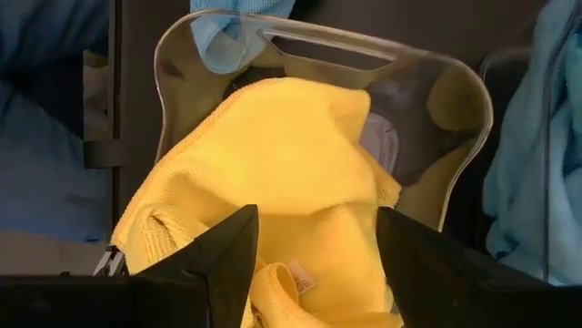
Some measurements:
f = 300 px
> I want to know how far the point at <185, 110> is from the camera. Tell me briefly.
Measured from the camera, the point at <185, 110> is 26.0 cm away.
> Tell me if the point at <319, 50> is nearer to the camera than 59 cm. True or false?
True.
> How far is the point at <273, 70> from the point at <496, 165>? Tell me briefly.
The distance of the point at <273, 70> from the point at <496, 165> is about 18.9 cm.
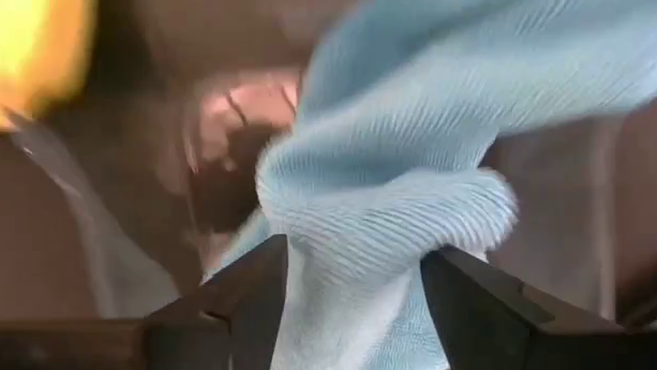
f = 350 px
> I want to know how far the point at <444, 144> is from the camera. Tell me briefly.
Measured from the camera, the point at <444, 144> is 11.3 cm away.
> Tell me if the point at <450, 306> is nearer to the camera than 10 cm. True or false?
True.
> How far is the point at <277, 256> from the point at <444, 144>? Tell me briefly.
The distance of the point at <277, 256> from the point at <444, 144> is about 6.5 cm.
